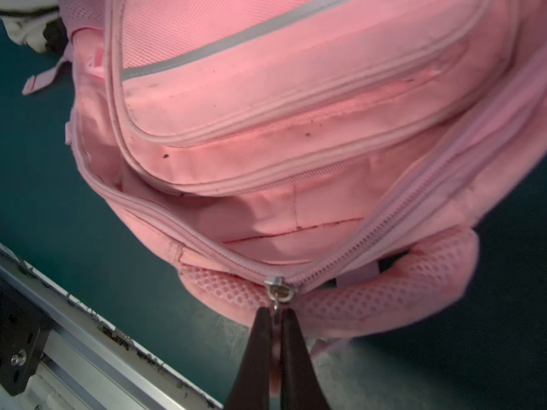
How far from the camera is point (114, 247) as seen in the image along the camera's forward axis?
224 mm

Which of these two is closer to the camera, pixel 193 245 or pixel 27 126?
pixel 193 245

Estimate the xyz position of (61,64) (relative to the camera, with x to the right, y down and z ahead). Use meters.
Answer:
(-0.288, -0.178, 0.292)

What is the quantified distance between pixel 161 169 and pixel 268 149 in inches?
2.70

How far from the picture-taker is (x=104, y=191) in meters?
0.129

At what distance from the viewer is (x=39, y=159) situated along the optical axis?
276 millimetres

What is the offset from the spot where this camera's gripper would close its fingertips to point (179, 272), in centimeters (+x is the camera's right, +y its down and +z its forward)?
(-4.8, -1.3, 2.7)

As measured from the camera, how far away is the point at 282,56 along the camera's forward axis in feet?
0.359

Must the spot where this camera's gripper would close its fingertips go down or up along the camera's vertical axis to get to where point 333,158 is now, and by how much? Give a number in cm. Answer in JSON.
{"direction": "up", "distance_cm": 6.9}

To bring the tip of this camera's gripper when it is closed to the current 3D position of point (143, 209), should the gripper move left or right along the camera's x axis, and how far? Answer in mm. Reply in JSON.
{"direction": "left", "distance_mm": 66}

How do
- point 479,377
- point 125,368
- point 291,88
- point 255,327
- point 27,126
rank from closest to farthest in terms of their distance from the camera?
point 255,327, point 291,88, point 479,377, point 125,368, point 27,126

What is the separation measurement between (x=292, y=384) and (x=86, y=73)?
0.702ft

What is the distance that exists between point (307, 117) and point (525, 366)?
17.3cm

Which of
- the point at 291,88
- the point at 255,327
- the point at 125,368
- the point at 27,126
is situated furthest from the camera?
the point at 27,126

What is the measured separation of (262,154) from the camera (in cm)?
12.2

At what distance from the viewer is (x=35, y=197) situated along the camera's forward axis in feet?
0.878

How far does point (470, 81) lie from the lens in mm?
101

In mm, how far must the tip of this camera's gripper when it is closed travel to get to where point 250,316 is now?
15

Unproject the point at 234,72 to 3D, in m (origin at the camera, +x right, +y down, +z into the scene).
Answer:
(-0.020, -0.064, 0.116)

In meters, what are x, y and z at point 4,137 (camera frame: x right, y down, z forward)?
(-0.379, -0.089, 0.305)

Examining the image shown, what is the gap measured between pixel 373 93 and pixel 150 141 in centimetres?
12.2

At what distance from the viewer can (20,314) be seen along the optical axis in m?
0.235

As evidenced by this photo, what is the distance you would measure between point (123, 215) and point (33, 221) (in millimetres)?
240

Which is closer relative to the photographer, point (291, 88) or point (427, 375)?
point (291, 88)

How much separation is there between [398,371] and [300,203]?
0.118 meters

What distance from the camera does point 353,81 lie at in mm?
103
